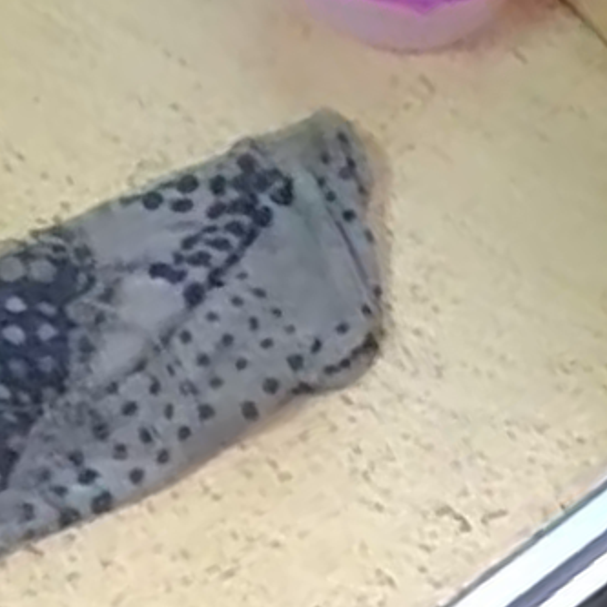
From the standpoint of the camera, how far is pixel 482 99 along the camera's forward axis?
69.7cm

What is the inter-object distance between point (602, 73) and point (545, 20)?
0.158ft

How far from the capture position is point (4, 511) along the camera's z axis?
1.871ft

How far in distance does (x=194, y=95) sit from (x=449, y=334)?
19.9cm

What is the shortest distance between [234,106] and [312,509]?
0.232 m

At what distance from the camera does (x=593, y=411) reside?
2.011 feet

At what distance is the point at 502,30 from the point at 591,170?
0.102 meters

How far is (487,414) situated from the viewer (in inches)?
24.09

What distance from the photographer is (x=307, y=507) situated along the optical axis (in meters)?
0.587

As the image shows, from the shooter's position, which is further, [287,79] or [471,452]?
[287,79]

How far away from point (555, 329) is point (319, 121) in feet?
0.528

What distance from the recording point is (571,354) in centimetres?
62.5

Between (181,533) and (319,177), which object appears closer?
(181,533)

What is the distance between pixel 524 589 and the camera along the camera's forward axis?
57.7cm

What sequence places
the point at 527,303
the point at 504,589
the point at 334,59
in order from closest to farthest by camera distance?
the point at 504,589, the point at 527,303, the point at 334,59

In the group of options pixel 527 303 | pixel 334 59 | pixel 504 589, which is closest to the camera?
pixel 504 589

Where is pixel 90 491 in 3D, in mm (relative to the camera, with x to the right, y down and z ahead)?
(-95, 83, 580)

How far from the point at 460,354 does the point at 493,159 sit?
120 millimetres

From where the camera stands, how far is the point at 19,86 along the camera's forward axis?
699 millimetres

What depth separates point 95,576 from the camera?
0.570 m

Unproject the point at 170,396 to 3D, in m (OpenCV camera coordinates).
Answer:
(-0.061, 0.042, 0.590)

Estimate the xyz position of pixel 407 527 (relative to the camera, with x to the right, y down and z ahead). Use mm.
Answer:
(48, 102, 584)

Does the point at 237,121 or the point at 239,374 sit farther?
the point at 237,121
